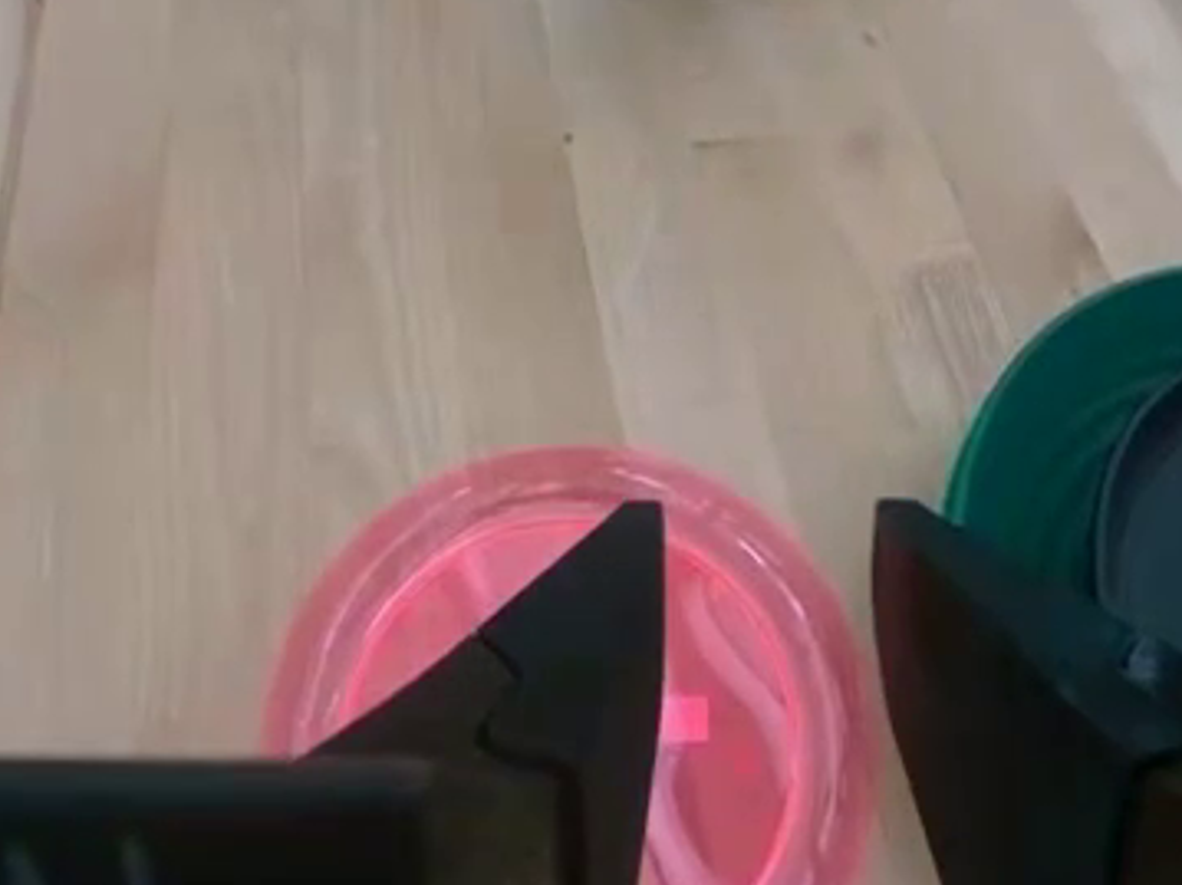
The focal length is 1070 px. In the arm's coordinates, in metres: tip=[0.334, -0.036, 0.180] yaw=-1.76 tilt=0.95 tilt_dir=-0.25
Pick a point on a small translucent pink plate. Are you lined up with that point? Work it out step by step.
Small translucent pink plate: pixel (742, 649)
Spot straight below the gripper: (639, 847)
Offset right in the picture ≈ 0.027 m
Offset up in the picture ≈ 0.050 m
Picture right, in the arm's axes = (cos(yaw), sin(yaw)) = (cos(-1.76), sin(-1.76)) = (-0.188, -0.982)
Picture up, in the arm's axes = (-sin(yaw), cos(yaw)) = (0.982, -0.188)
Move = offset right · picture right + offset up · picture up = 0.027 · (-0.188, -0.982) + 0.050 · (0.982, -0.188) = (0.044, -0.036) m
New position = tip + move = (0.334, -0.036) + (0.044, -0.036) = (0.378, -0.072) m
Length of the move = √(0.044² + (-0.036)²) = 0.057 m
Lined up (within 0.02 m)? 0.057 ≥ 0.02, so no
